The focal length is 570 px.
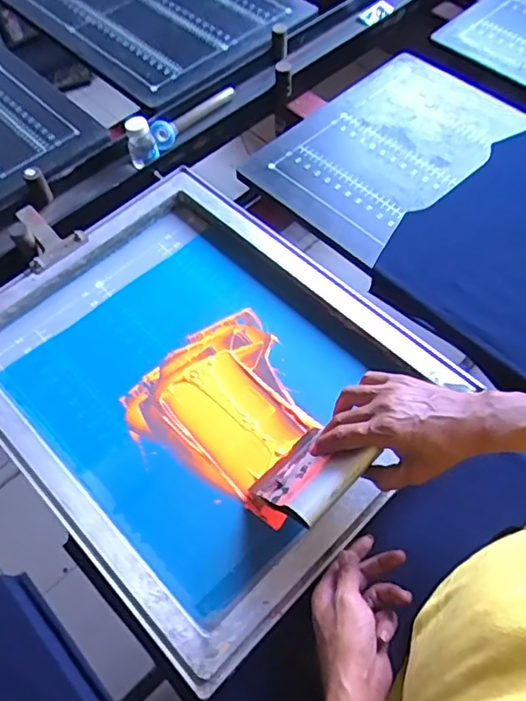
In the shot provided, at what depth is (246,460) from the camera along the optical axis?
24.25 inches

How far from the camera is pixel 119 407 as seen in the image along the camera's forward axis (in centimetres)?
65.8

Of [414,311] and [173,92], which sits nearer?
[414,311]

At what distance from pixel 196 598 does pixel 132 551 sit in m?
0.077

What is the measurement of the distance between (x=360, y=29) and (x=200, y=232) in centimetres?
55.7

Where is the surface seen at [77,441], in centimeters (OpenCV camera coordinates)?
(-20.7, 10.2, 63.7)

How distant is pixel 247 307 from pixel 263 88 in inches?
15.58

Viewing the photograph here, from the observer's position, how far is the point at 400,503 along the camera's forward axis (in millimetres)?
614

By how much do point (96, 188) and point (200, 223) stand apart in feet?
0.544

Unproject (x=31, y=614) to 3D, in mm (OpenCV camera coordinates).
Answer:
(-224, 256, 550)

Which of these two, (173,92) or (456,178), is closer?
(456,178)

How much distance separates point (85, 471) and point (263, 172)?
49.4 centimetres

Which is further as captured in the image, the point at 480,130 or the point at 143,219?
the point at 480,130

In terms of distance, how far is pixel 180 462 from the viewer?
0.615 meters

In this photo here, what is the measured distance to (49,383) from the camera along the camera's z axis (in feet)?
2.206

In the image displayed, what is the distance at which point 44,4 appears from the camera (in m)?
1.054

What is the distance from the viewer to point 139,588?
534mm

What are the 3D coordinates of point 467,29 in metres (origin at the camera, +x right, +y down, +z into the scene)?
(0.346, -0.545, 0.977)

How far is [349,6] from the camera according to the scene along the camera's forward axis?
99.1cm

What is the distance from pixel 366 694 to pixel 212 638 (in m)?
0.146

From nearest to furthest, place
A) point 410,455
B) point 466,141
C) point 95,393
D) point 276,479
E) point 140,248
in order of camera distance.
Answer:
point 410,455 → point 276,479 → point 95,393 → point 140,248 → point 466,141

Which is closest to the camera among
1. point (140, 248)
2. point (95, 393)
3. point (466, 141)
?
point (95, 393)

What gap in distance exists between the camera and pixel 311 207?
0.804 metres
